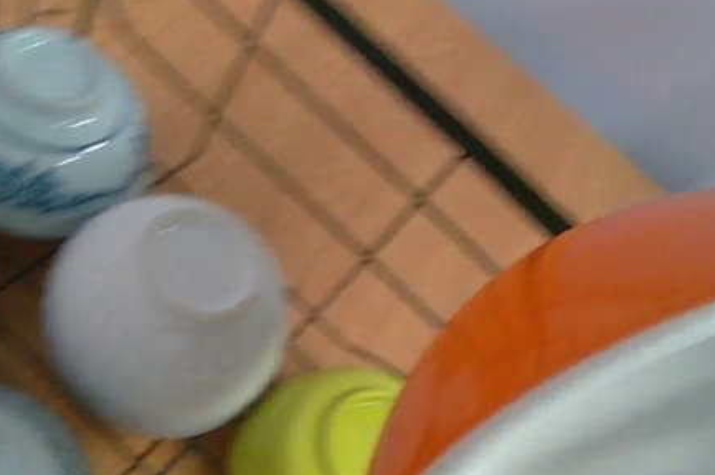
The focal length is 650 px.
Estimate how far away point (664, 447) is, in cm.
12.7
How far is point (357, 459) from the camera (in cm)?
27.1
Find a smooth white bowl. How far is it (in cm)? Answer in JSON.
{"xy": [27, 109], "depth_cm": 28.7}
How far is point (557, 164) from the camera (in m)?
0.612
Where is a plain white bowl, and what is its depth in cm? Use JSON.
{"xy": [165, 294], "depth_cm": 26.1}
